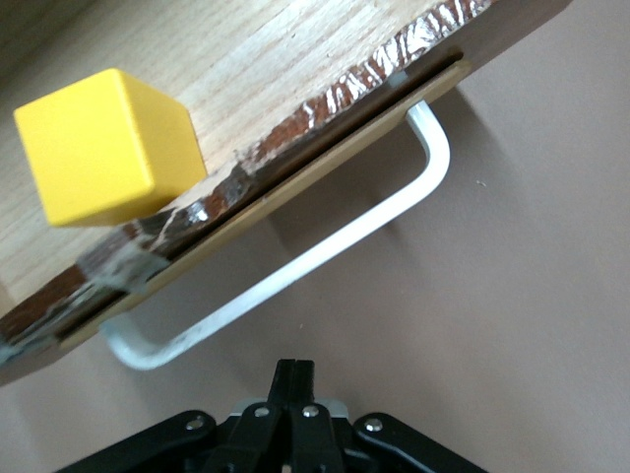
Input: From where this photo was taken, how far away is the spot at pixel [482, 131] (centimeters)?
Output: 27.5 cm
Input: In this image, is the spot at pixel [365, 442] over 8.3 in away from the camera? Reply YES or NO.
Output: NO
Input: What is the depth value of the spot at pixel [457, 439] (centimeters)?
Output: 28.7 cm
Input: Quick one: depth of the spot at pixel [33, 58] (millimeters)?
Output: 201 mm
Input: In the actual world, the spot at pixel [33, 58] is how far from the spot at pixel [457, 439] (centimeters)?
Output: 36.6 cm
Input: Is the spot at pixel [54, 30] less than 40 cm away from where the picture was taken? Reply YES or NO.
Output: YES
